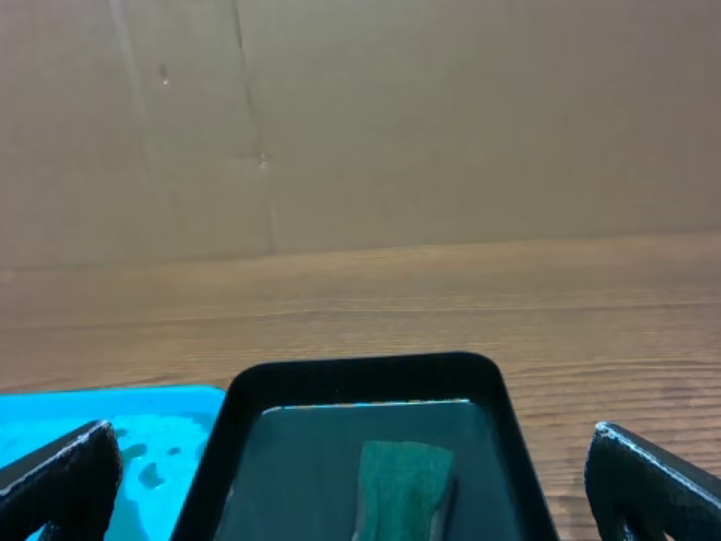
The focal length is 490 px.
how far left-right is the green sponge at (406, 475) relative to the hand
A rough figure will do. Right 3 cm.
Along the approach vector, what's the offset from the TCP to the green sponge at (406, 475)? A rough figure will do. 14 cm.
